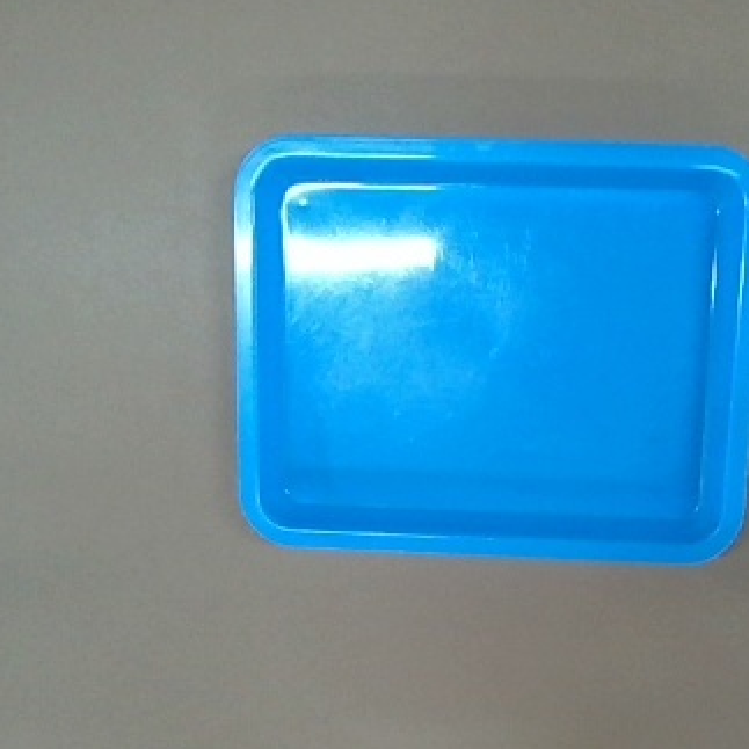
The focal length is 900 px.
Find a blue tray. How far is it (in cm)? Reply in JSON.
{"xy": [497, 339], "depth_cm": 60.3}
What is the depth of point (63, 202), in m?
0.60
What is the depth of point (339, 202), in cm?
59.0
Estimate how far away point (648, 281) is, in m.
0.59
